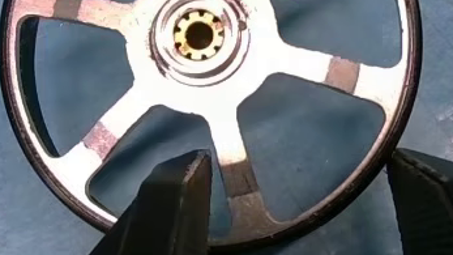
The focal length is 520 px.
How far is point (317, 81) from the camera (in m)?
0.116
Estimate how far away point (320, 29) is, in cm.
13.3
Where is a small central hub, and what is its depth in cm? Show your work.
Location: (197, 30)
Endpoints: (198, 9), (198, 60)
Span in pixels = 60 − 9 = 51 px
Physical span ≈ 1.0 cm
Depth = focal length × physical span / span in pixels = 520 × 1.0 / 51 = 10.2 cm
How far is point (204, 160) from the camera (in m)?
0.108
